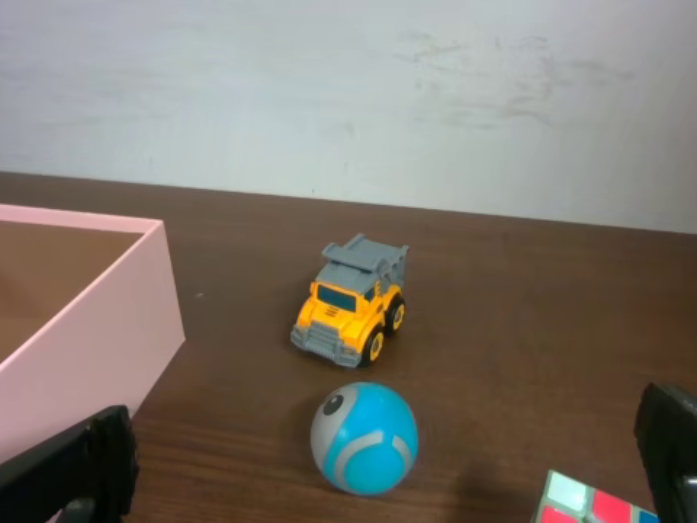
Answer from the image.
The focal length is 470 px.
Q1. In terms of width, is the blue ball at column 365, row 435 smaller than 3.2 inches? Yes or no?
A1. Yes.

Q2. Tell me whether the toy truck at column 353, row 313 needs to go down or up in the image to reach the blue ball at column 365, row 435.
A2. down

